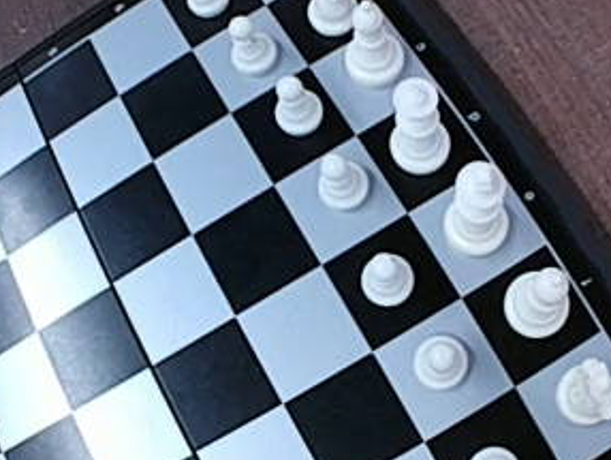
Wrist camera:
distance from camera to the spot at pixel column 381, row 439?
Around 210 mm.
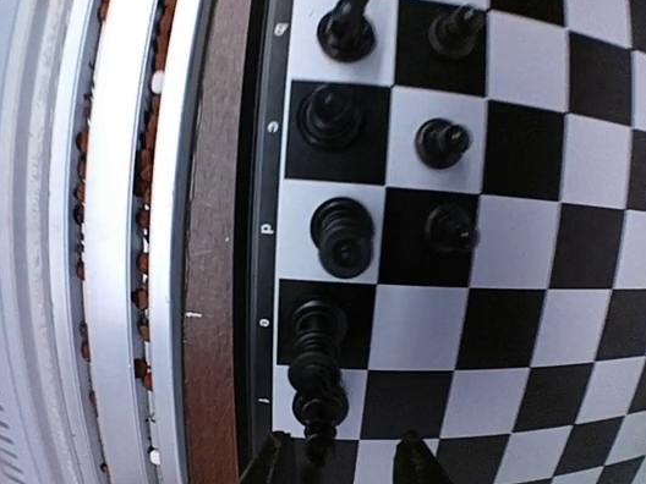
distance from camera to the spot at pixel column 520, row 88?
Around 121 mm.
